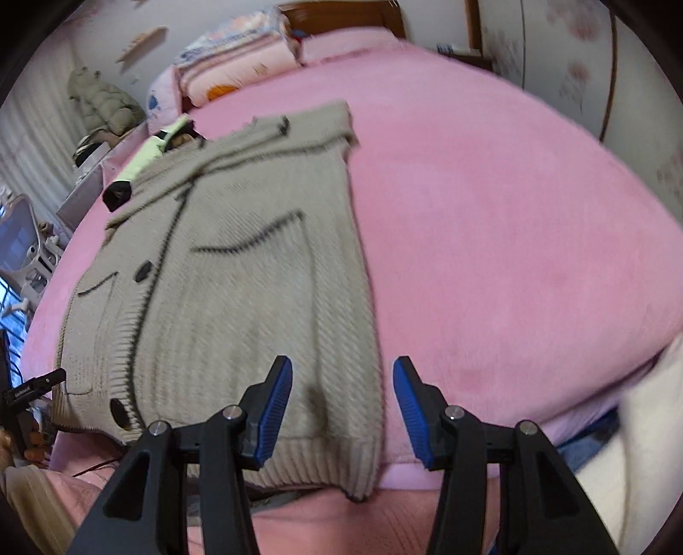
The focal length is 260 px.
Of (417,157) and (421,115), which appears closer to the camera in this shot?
(417,157)

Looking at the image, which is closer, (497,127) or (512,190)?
(512,190)

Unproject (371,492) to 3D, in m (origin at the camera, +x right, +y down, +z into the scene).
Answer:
(0.016, 0.112, 0.115)

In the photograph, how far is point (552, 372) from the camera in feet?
0.376

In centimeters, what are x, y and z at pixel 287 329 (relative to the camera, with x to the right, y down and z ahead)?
(-3.6, 2.4, 16.8)

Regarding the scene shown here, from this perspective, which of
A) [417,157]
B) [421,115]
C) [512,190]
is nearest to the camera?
[512,190]

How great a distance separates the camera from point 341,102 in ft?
1.312

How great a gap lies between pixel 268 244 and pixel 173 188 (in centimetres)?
32.7

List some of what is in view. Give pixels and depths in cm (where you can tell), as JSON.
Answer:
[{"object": "cardigan", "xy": [239, 273], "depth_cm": 20.5}, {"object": "office chair", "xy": [16, 230]}]

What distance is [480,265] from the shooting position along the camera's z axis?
6.61 inches

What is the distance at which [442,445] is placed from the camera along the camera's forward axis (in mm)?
64

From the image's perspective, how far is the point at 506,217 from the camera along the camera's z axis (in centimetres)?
18.7

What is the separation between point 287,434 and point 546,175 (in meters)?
0.352

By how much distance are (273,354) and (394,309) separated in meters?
0.083

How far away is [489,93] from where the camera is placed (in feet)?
1.358

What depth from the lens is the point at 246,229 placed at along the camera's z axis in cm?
23.0

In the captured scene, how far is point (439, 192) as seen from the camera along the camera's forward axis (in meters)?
0.219

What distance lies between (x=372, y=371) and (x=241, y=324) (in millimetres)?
98
